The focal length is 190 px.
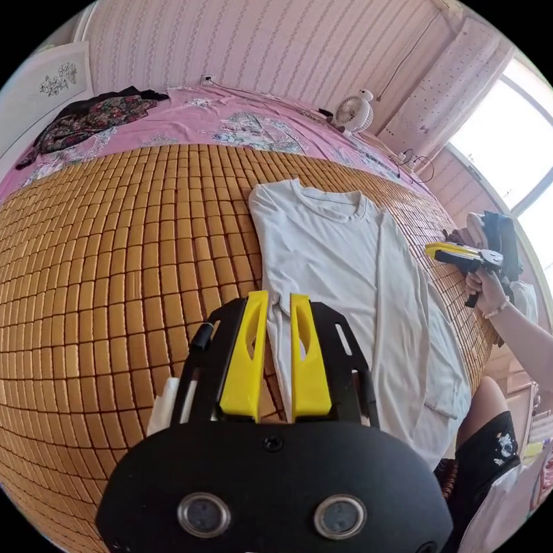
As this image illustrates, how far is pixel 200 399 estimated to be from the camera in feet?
0.190

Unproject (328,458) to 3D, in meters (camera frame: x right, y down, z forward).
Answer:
(0.014, 0.050, 0.037)

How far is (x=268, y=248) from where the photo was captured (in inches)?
13.29

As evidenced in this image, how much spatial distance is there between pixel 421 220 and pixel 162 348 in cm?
111.8

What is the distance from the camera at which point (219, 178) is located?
43.6 cm

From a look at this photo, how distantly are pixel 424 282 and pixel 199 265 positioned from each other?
614mm

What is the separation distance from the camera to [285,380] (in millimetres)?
239

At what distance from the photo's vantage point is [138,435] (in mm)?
151

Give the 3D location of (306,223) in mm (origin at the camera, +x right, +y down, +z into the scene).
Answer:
(70, -124, 437)

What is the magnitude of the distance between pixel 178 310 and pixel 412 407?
1.574 ft

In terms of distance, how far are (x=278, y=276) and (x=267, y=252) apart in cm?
4.9

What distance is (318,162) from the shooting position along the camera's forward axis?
670 millimetres

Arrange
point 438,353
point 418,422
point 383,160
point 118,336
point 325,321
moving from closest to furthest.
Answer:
1. point 325,321
2. point 118,336
3. point 418,422
4. point 438,353
5. point 383,160

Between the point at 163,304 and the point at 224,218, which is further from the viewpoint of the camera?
the point at 224,218

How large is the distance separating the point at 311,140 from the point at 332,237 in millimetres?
678

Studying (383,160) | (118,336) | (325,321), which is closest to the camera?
(325,321)

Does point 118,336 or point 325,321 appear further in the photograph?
point 118,336

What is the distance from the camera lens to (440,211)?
1086 mm

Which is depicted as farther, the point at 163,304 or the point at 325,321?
the point at 163,304

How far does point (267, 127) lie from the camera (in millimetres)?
753

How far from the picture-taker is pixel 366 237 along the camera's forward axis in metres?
0.499

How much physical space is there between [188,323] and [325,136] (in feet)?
3.783

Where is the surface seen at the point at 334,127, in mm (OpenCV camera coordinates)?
(404, -1075, 1111)
